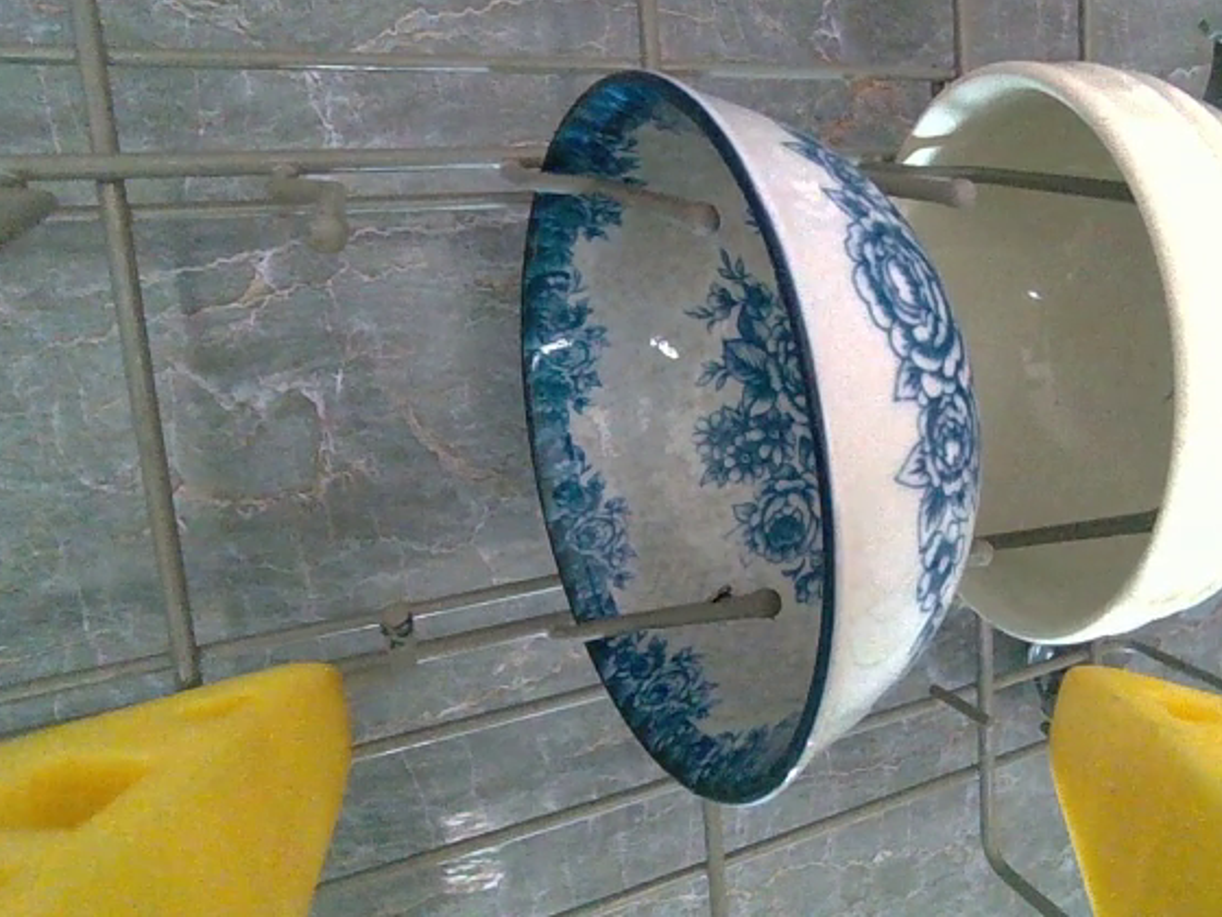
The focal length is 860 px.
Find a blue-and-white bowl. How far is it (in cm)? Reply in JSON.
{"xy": [751, 413], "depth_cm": 18.4}
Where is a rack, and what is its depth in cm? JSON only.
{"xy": [365, 623], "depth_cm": 21.2}
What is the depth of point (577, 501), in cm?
19.1
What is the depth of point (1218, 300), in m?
0.13
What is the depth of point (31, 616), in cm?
18.5
